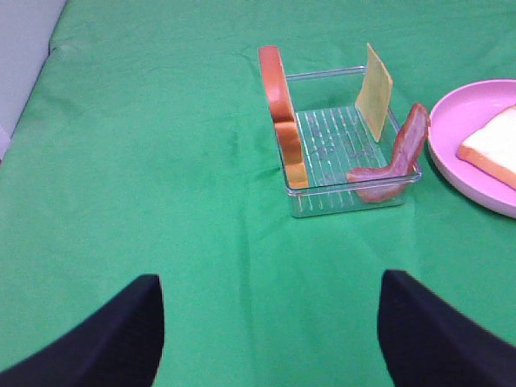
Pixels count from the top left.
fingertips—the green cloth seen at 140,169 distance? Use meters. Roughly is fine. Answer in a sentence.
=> Measured at the fingertips, my distance to the green cloth seen at 140,169 is 0.41 m.
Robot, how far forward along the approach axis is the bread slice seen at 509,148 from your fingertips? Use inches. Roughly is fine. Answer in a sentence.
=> The forward offset of the bread slice seen at 509,148 from the gripper's fingertips along the gripper's pointing direction is 13 in.
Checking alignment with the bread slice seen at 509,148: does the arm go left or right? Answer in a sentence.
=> To line up with the bread slice seen at 509,148, the gripper must shift right.
